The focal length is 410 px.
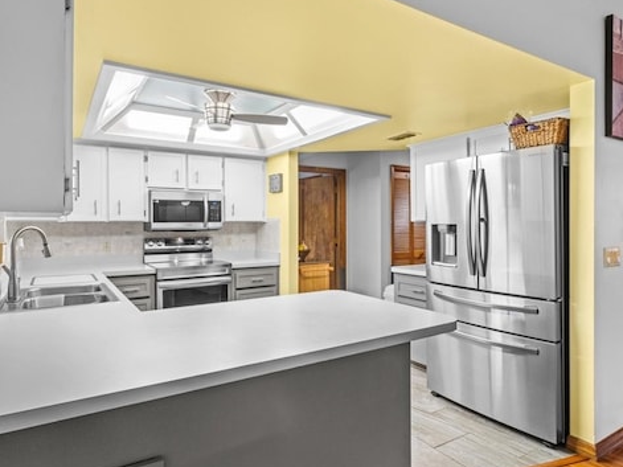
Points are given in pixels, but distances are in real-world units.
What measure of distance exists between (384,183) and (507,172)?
9.90 feet

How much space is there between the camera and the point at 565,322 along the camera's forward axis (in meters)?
2.55

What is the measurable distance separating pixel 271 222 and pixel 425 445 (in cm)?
287

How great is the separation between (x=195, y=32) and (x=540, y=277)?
2295 millimetres

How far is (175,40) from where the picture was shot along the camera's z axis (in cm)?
173

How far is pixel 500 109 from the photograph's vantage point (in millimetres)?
2940

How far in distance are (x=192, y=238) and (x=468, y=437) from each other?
125 inches

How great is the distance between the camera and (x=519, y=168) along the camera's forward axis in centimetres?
262

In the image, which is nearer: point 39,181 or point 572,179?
point 39,181

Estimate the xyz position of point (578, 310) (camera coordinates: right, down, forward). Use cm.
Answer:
(153, 44, 249)

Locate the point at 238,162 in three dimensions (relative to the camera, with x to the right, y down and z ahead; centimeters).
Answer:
(-84, -81, 463)

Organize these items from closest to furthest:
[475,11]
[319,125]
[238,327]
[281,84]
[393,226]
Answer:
[238,327], [475,11], [281,84], [319,125], [393,226]

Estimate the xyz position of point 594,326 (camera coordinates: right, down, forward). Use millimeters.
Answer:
(1578, 517, 2438)

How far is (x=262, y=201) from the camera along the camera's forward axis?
4806 mm

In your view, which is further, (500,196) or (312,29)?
(500,196)

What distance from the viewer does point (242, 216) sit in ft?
15.3

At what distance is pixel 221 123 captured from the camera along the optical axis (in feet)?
9.87

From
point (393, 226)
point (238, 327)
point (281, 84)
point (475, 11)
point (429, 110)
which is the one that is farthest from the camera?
point (393, 226)

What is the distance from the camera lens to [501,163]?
2.70m

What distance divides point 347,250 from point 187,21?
15.5ft

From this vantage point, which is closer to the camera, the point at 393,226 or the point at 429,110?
the point at 429,110

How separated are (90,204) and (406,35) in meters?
3.22

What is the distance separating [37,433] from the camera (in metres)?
0.99
